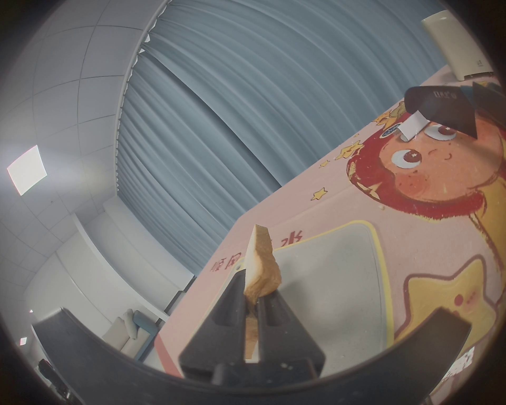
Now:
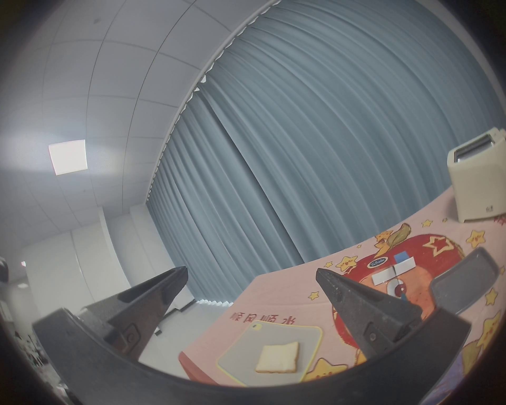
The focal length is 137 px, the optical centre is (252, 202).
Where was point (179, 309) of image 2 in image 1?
[182, 290]
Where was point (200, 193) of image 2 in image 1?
[165, 158]
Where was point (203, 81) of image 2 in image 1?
[147, 40]
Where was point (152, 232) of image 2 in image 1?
[133, 222]
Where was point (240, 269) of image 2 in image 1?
[227, 228]
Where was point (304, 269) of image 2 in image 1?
[293, 183]
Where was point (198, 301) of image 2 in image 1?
[197, 276]
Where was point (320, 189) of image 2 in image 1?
[293, 111]
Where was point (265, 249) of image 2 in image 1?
[247, 197]
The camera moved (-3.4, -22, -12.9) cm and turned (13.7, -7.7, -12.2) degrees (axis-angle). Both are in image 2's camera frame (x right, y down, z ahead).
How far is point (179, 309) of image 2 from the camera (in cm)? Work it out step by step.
Match in image 1: (182, 290)
Lens distortion: too large to triangulate
Depth: about 247.5 cm
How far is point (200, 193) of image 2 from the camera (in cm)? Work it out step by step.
Match in image 1: (165, 158)
Lens distortion: too large to triangulate
Depth: about 167.8 cm
